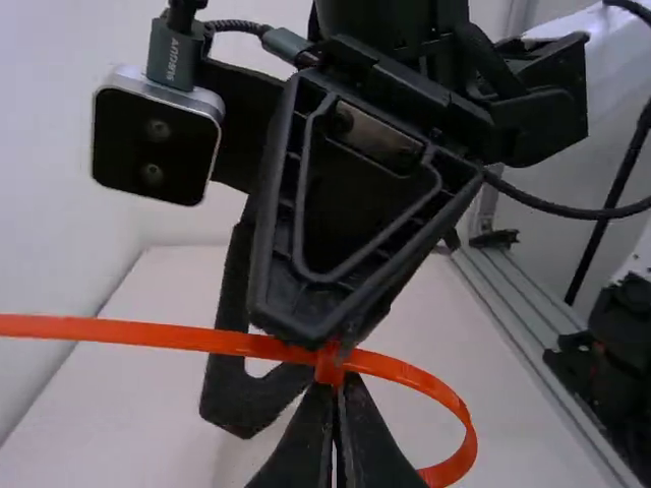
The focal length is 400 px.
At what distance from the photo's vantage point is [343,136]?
12.1cm

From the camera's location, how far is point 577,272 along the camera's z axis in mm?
862

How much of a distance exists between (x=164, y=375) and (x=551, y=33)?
0.575 meters

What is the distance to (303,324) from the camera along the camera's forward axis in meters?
0.074

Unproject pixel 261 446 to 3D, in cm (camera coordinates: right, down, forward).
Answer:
(-8.2, 22.5, 44.7)

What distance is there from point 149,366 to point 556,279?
946 mm

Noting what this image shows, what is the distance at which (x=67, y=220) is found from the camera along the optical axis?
0.625 m

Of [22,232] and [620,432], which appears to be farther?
[22,232]

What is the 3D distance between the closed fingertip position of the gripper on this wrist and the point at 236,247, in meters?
0.067

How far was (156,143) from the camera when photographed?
14.2cm

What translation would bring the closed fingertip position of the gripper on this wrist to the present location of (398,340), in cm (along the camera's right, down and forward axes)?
(10.1, 11.2, 53.5)

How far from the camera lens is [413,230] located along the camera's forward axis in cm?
10.3

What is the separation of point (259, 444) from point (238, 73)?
0.421m

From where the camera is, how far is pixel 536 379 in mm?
544

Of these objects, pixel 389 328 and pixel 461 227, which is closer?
pixel 389 328

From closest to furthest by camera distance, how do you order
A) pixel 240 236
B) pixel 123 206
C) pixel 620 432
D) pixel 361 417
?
pixel 361 417 < pixel 240 236 < pixel 620 432 < pixel 123 206

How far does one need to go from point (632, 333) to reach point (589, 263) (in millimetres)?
524

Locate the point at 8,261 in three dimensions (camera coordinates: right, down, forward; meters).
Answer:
(-0.410, 0.018, 0.495)

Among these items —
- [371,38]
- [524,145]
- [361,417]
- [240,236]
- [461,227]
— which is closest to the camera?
[361,417]

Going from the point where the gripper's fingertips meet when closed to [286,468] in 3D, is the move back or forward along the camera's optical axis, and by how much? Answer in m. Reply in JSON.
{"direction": "back", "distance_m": 0.039}

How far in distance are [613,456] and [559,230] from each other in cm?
64.0

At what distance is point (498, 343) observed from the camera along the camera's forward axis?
624mm

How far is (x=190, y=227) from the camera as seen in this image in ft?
2.983

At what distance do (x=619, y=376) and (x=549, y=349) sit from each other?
0.417 feet

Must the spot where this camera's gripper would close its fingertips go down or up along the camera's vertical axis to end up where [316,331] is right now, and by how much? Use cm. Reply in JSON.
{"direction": "up", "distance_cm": 1.9}

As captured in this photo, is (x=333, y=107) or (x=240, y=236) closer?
(x=333, y=107)

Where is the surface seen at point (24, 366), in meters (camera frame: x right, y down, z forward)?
(-0.404, 0.155, 0.513)
